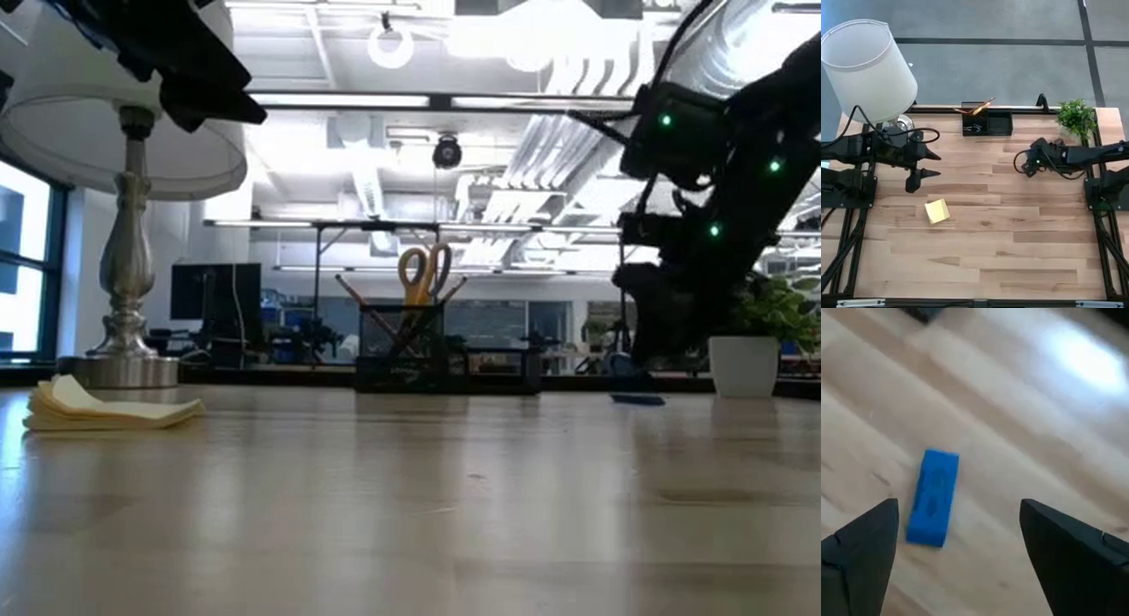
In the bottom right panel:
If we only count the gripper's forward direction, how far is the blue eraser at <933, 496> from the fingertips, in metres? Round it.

Looks like 0.03 m.

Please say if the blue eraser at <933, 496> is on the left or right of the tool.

left

